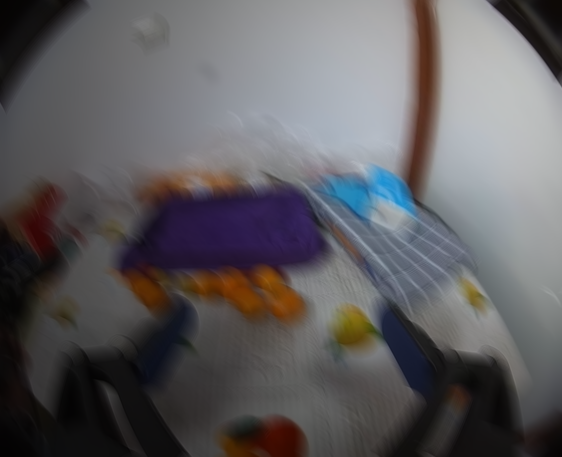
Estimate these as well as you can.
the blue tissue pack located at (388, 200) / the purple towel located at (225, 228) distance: 31.2 cm
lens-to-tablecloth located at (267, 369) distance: 20.8 cm
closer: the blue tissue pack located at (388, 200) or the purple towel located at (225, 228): the blue tissue pack
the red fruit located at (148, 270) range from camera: 29.8 cm
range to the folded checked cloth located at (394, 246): 35.0 cm
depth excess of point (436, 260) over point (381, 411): 15.3 cm
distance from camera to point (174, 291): 29.3 cm
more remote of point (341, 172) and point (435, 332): point (341, 172)
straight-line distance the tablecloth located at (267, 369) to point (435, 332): 22.9 cm
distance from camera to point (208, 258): 31.0 cm
